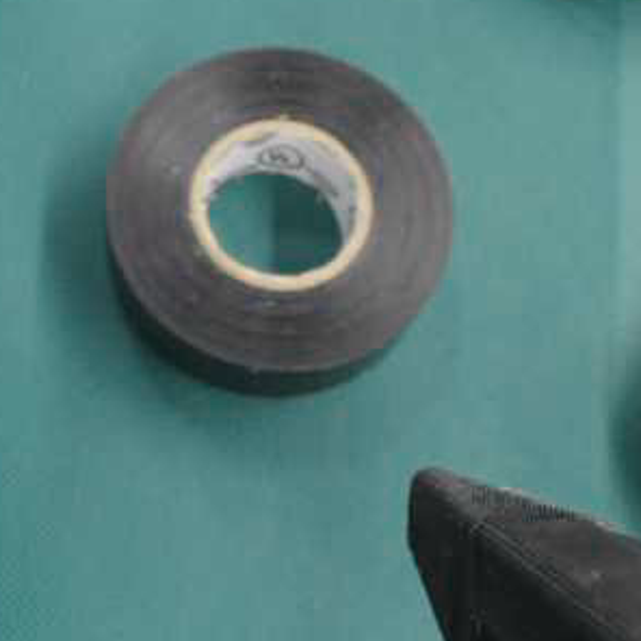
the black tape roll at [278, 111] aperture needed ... 0.069 meters
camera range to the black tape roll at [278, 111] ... 0.281 meters
